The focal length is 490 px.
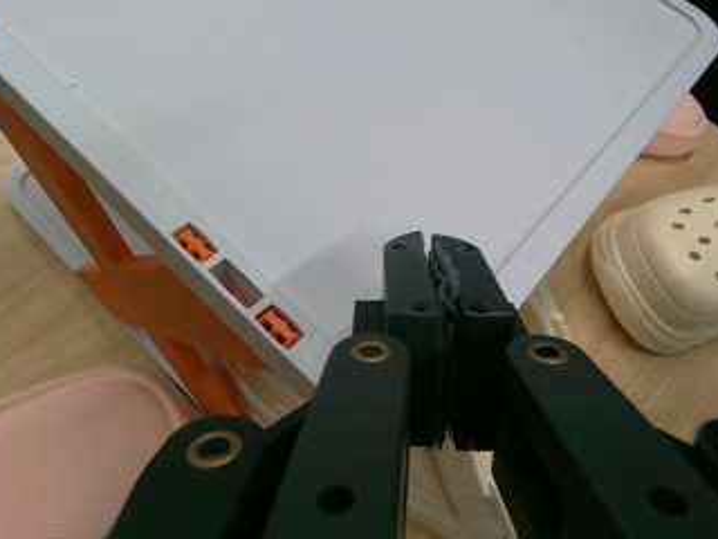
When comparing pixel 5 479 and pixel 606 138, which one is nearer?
pixel 606 138

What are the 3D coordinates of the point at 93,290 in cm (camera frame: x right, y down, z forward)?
(-13.8, 1.1, 25.8)

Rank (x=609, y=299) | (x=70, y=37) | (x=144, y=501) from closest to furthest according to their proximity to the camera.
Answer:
1. (x=144, y=501)
2. (x=70, y=37)
3. (x=609, y=299)

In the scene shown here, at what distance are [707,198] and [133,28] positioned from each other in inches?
13.89

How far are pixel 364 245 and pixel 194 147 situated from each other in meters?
0.049

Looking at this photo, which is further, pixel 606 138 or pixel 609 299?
pixel 609 299

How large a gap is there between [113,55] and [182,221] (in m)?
0.058

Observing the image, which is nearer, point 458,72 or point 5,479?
point 458,72

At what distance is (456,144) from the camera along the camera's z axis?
14.2 centimetres

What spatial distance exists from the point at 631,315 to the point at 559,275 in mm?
55

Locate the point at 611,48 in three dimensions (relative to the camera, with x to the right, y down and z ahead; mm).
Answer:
(98, -86, 184)

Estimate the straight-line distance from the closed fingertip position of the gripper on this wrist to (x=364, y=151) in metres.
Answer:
0.043

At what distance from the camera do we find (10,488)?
222mm

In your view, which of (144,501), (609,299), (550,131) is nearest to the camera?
(144,501)

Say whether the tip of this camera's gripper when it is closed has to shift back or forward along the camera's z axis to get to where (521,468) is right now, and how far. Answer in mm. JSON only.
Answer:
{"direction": "back", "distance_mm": 40}

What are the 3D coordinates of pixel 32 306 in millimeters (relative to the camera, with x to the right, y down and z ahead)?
(-173, 20, 265)

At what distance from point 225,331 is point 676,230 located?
0.954 feet

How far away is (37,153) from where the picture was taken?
145 mm

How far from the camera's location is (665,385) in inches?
12.33

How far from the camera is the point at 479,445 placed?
8.3 cm

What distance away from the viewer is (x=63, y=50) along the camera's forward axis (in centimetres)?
13.0

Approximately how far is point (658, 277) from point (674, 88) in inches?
5.87

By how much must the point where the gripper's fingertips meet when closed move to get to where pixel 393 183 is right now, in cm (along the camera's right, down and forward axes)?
(-0.5, -2.5, 1.9)

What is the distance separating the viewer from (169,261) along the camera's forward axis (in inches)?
4.45

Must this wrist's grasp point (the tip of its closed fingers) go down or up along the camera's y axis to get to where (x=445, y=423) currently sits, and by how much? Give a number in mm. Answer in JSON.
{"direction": "down", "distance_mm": 25}

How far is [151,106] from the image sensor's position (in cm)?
12.7

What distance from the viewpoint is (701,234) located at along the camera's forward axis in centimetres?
29.8
